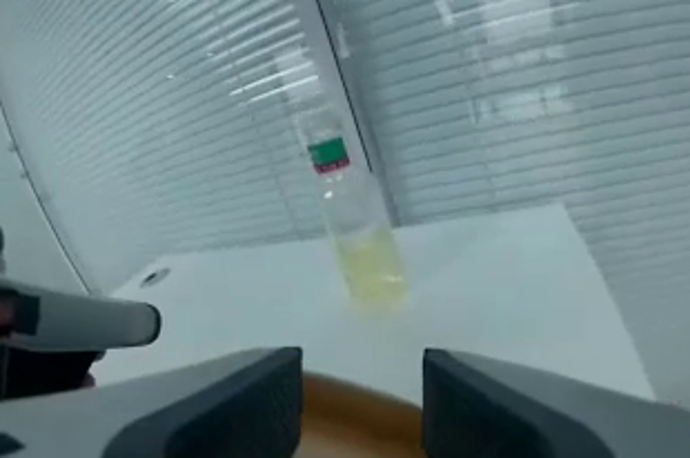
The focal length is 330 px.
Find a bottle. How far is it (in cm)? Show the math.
Location: (359, 230)
Opposite edges: (326, 221), (380, 202)
Size in the image = √((380 - 326)² + (221 - 202)²) = 57 px
Physical size ≈ 5.4 cm
Depth = focal length × physical size / size in the image = 330 × 5.4 / 57 = 31.3 cm
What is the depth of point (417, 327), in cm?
29.7
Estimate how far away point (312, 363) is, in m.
0.293
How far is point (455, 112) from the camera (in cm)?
44.3
